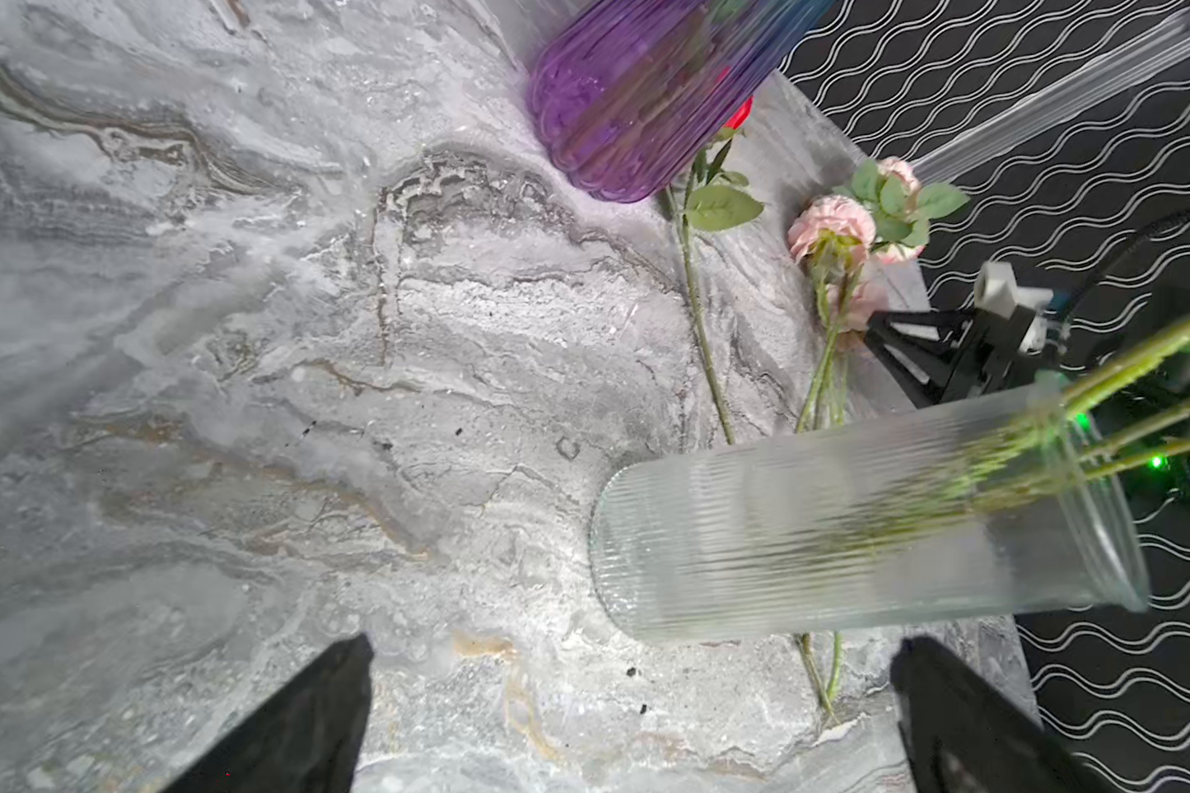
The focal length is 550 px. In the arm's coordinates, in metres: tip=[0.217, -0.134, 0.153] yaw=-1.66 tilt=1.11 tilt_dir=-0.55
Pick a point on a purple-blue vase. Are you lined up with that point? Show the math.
Purple-blue vase: pixel (660, 61)
Going straight down, the gripper lands at: (346, 667)
Gap right in the picture ≈ 0.066 m
Gap up in the picture ≈ 0.255 m
Picture right, in the arm's axes = (cos(yaw), sin(yaw)) = (cos(-1.66), sin(-1.66)) = (-0.089, -0.996)
Picture up, in the arm's axes = (-sin(yaw), cos(yaw)) = (0.996, -0.089)
Move = gap right × picture right + gap up × picture up = 0.066 × (-0.089, -0.996) + 0.255 × (0.996, -0.089) = (0.248, -0.088) m
Target = tip + move = (0.217, -0.134) + (0.248, -0.088) = (0.465, -0.222) m
Length of the move = √(0.248² + (-0.088)²) = 0.263 m
Lined up (within 0.02 m)? 0.263 ≥ 0.02, so no
